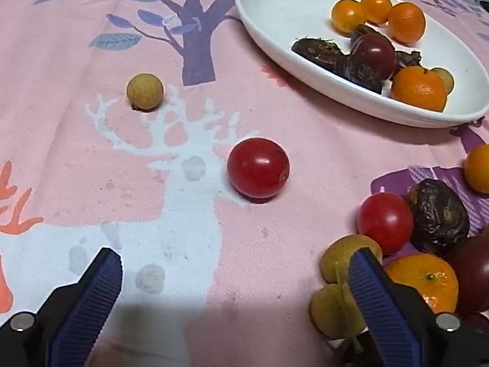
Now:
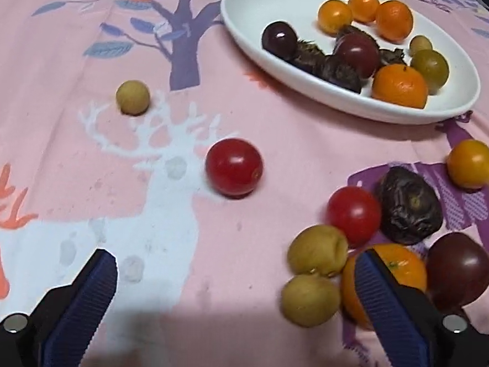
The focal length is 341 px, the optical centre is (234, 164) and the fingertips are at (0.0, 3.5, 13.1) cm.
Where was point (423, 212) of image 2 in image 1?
[455, 222]
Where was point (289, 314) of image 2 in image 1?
[323, 325]
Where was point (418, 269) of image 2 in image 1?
[453, 279]
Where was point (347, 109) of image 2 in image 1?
[368, 111]
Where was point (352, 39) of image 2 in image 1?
[370, 39]
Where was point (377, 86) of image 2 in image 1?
[397, 88]
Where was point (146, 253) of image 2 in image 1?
[166, 261]
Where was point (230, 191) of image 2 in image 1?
[254, 194]
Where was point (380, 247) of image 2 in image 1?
[414, 257]
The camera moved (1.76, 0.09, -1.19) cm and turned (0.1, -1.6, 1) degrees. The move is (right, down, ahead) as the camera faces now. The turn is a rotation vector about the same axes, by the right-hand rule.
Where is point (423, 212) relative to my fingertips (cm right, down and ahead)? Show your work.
Match in image 1: (455, 222)
Lens distortion: too large to triangulate
Depth ≈ 16.8 cm
Right of the camera ≈ 10.6 cm
Down from the camera ≈ 2.7 cm
From the fingertips = (right, down, depth) − fingertips = (10.6, 2.7, 16.8) − (0.0, 3.5, 13.1) = (10.6, -0.8, 3.7) cm
Between the fingers? no
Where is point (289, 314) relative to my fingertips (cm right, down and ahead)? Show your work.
Match in image 1: (323, 325)
Lens distortion: too large to triangulate
Depth ≈ 13.9 cm
Right of the camera ≈ 2.5 cm
Down from the camera ≈ 6.6 cm
From the fingertips = (right, down, depth) − fingertips = (2.5, 6.6, 13.9) − (0.0, 3.5, 13.1) = (2.5, 3.1, 0.8) cm
Between the fingers? no
